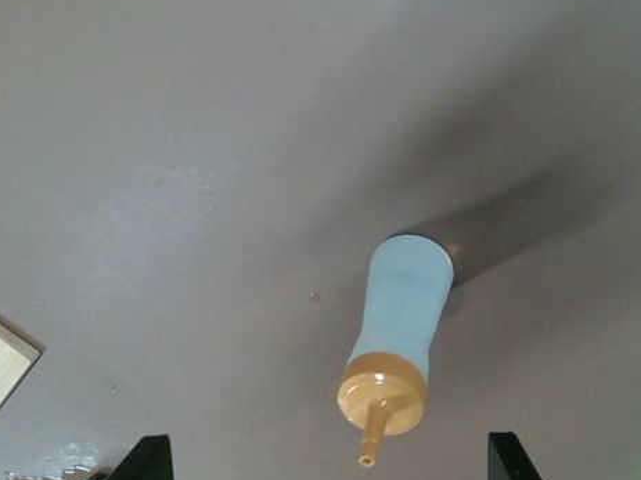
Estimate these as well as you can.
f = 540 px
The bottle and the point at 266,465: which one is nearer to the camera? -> The bottle is in front.
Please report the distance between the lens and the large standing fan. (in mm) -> This image doesn't seem to have a large standing fan in it.
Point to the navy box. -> I don't see any navy box in this image.
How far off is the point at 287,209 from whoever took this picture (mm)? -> About 459 millimetres.
